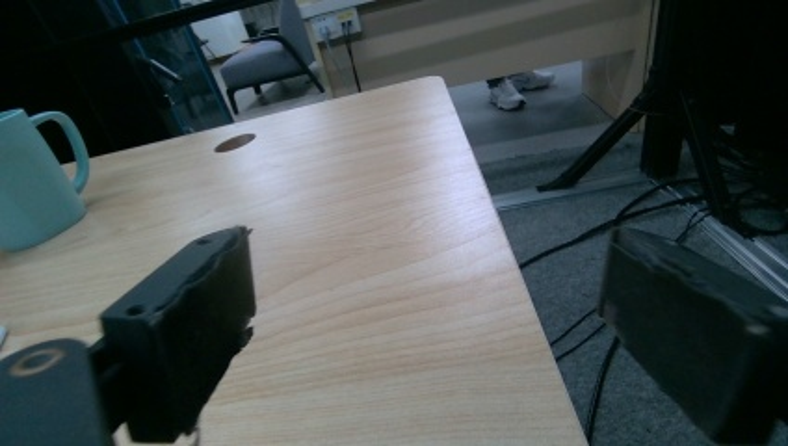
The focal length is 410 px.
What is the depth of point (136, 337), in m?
0.060
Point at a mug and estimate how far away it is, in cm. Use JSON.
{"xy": [41, 207], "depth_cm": 34.9}
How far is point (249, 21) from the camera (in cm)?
350.1
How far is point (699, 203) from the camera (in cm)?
114.8
